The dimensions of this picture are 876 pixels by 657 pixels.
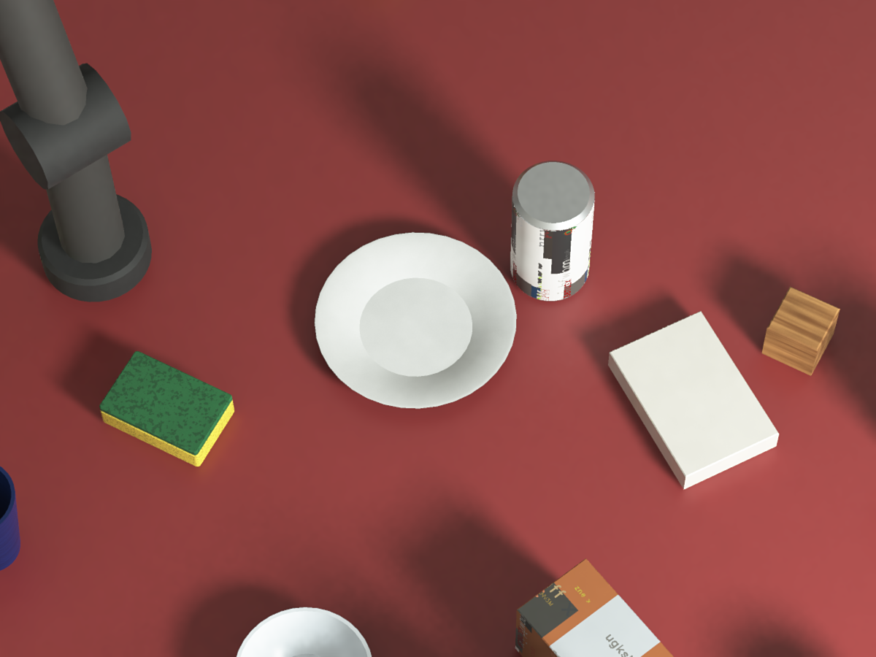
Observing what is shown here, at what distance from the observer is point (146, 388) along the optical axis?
2091mm

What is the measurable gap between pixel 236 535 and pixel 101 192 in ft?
0.967

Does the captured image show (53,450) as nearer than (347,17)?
Yes

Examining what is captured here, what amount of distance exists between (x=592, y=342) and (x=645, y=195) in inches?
5.99

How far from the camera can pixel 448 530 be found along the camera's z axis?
6.748 ft

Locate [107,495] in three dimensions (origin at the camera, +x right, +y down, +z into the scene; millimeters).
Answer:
(-266, 134, 2075)

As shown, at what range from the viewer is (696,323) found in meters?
2.119

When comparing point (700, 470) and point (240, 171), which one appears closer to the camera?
point (700, 470)

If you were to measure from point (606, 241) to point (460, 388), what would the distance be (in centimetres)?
19.4

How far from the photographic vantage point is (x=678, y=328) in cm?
211.7

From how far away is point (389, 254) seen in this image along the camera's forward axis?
2167mm

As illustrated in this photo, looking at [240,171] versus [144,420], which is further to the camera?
[240,171]

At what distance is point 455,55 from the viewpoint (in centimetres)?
228.1

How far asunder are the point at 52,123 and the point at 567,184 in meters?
0.412

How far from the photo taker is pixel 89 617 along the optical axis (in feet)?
6.638

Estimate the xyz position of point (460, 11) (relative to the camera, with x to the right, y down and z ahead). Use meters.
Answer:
(0.021, -0.283, 2.304)

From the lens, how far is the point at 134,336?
2.146 m
